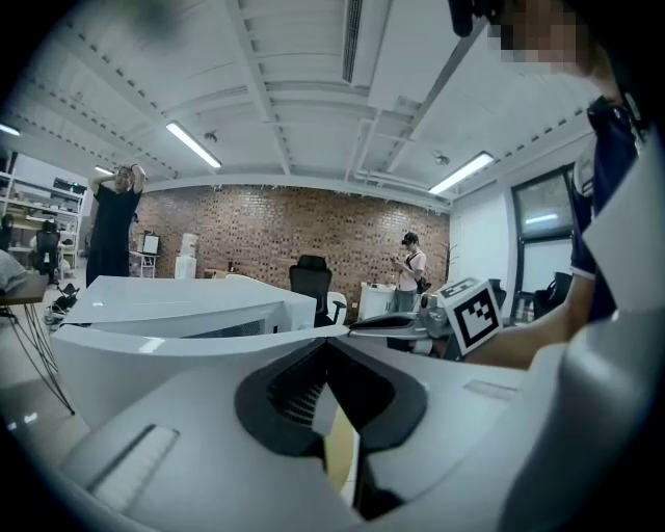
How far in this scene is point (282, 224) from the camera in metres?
2.740

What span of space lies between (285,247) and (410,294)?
222.1 centimetres

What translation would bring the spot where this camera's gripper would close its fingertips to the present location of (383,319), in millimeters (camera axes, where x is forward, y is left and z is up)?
(116, -74, -31)

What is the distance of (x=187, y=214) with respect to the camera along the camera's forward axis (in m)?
2.651

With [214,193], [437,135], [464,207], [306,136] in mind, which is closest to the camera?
[437,135]

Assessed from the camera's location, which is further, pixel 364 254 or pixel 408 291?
pixel 364 254

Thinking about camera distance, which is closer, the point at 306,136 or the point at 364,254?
the point at 306,136

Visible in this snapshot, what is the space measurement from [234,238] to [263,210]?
0.780 m

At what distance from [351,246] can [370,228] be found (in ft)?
1.632

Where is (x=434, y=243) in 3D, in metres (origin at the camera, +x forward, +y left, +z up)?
(2.811, -2.111, 0.425)

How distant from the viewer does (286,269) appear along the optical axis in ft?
9.046

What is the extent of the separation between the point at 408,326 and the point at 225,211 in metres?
3.515

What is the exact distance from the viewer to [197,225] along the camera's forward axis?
2671 mm

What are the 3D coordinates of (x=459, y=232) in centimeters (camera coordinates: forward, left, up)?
(248.9, -249.6, 62.7)

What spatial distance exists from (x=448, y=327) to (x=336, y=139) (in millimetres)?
2631

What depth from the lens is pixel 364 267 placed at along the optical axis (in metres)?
2.796

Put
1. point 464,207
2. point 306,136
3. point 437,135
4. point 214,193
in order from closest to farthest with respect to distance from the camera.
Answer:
1. point 437,135
2. point 306,136
3. point 464,207
4. point 214,193

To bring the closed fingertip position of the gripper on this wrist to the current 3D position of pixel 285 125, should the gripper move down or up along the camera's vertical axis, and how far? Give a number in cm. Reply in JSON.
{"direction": "up", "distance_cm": 180.4}

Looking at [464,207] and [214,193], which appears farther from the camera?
[214,193]

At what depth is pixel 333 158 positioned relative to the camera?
2404 mm

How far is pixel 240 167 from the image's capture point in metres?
2.660

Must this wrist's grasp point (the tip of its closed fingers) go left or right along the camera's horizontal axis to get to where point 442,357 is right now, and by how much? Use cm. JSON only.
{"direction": "right", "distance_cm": 12.3}

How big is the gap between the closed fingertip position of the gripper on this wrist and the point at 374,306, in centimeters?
251.5

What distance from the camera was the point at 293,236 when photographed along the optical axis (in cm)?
274.9

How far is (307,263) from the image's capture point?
1.826 m

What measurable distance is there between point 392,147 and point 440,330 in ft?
8.768

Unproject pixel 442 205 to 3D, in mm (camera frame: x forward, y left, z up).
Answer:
(2668, -2262, 1205)
